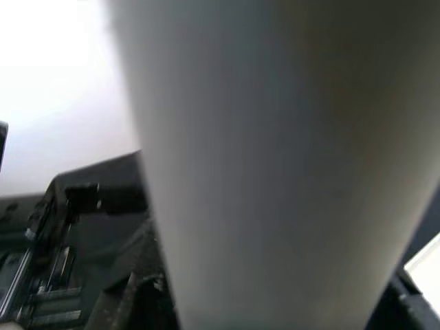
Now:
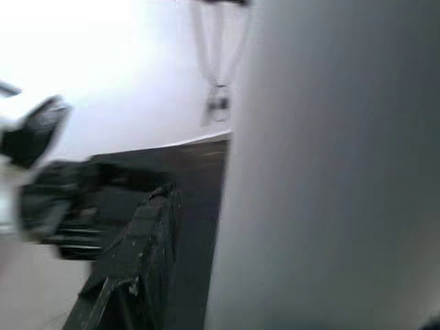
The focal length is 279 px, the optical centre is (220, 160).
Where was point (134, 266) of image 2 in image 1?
on the gripper
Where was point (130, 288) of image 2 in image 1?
on the gripper
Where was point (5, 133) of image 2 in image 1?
out of view
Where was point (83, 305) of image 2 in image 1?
on the gripper
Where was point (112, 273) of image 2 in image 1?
on the gripper
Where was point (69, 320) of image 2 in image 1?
on the gripper
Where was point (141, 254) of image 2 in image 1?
on the gripper
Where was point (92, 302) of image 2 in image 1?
on the gripper
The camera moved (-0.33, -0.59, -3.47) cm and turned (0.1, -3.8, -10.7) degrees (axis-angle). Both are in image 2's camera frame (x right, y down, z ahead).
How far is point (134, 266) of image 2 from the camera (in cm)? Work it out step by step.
Same point in image 1: it moves with the camera, so can't triangulate
Depth by eye: about 6.5 cm
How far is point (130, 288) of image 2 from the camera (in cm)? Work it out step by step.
Same point in image 1: it moves with the camera, so can't triangulate
Depth by eye: about 6.1 cm
